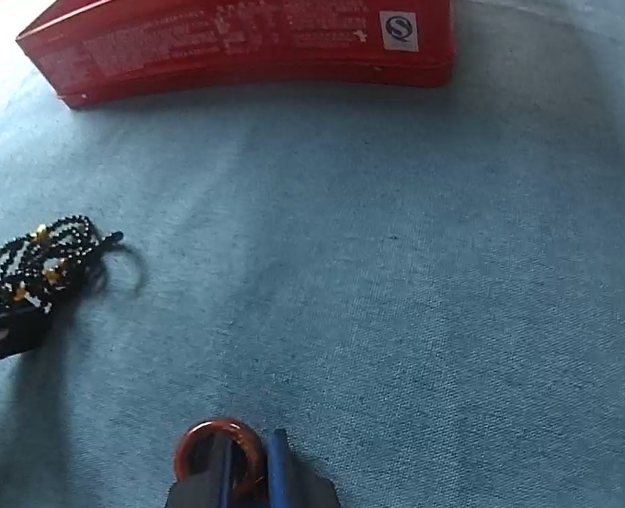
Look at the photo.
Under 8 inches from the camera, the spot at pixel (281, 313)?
Yes.
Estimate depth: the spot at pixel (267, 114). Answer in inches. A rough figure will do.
8
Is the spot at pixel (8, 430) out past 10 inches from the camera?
No.
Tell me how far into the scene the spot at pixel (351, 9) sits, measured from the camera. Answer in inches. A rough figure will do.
6
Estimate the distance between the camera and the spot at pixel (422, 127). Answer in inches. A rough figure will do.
7
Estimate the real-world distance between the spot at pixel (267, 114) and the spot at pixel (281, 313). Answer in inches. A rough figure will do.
4
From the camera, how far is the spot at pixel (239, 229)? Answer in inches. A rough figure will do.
6
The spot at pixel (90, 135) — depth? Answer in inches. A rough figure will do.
9
